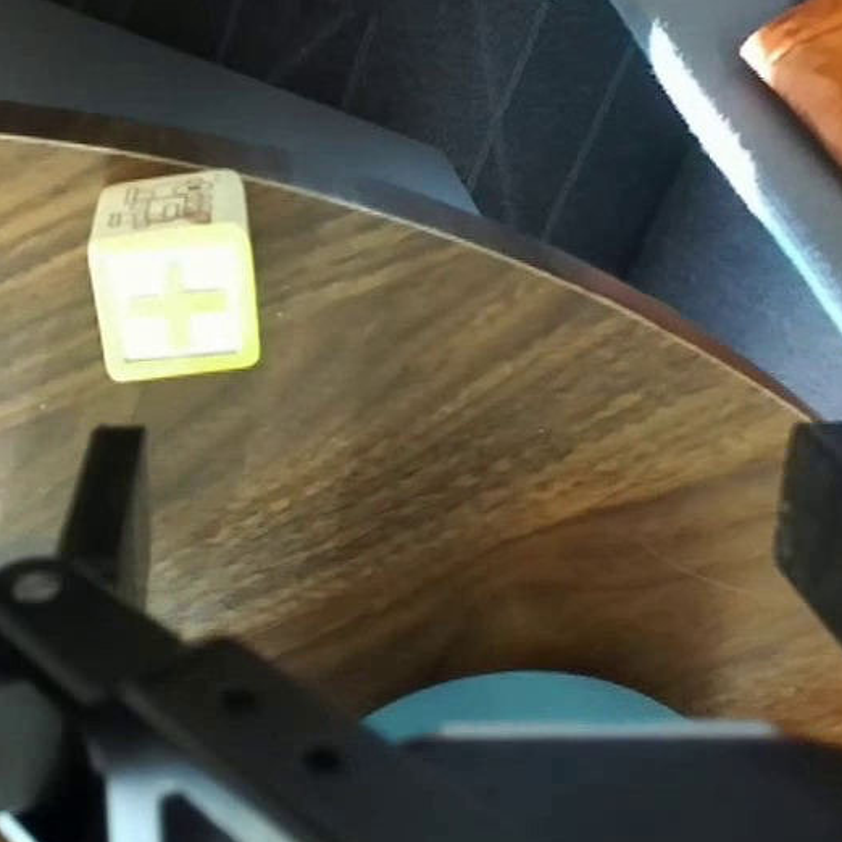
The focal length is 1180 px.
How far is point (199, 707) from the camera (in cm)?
8.9
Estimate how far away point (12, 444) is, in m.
0.27
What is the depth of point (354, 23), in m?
1.27
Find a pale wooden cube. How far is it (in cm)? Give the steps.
Location: (173, 268)
Edges: (160, 178), (185, 375)
Size in pixels = √((185 − 160)² + (375 − 178)²) = 199 px
Actual size ≈ 4.0 cm
Distance from the camera = focal length × actual size ÷ size in pixels = 1180 × 4.0 ÷ 199 = 23.7 cm
